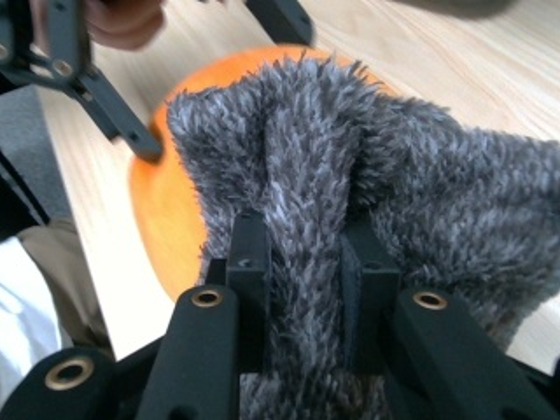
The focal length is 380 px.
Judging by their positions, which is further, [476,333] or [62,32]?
[62,32]

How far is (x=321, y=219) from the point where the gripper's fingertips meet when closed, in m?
0.031

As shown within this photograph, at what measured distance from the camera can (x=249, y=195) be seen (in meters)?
0.093

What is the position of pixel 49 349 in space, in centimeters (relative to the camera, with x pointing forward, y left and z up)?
(27.7, 17.4, -10.5)

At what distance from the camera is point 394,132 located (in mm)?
89

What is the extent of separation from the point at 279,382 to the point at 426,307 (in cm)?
3.5

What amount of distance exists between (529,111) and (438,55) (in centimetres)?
6.8

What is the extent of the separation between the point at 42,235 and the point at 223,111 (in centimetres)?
33.1

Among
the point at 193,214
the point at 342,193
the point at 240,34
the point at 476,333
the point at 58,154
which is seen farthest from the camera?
the point at 240,34

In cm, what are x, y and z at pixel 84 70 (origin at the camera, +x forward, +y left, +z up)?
(14.8, 7.8, 5.6)

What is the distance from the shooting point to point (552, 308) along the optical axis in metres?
0.171

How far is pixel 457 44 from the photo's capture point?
25.9 centimetres

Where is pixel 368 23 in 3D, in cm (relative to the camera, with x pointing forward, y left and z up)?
(28.5, -6.5, 13.8)

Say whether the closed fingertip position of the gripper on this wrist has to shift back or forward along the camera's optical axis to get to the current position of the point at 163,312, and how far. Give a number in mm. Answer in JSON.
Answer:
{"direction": "forward", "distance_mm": 87}

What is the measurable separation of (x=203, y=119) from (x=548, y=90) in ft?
0.751

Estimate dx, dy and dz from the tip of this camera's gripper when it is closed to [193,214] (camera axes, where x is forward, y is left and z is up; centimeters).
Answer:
(2.3, 3.4, 0.5)

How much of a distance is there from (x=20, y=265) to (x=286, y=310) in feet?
1.071

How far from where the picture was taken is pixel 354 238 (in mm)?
83

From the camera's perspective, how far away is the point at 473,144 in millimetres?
93

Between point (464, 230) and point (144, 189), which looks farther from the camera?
point (144, 189)

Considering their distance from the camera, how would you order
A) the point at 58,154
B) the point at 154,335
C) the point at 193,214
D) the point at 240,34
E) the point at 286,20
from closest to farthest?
the point at 193,214 < the point at 286,20 < the point at 154,335 < the point at 58,154 < the point at 240,34

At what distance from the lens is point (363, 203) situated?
3.71 inches

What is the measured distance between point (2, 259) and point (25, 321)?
0.078 m

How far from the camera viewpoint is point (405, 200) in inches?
3.72

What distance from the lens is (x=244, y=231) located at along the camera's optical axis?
0.086 m

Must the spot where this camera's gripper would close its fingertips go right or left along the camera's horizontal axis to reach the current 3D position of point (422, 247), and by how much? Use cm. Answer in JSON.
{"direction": "right", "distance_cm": 3.2}

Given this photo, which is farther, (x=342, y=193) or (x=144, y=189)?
(x=144, y=189)
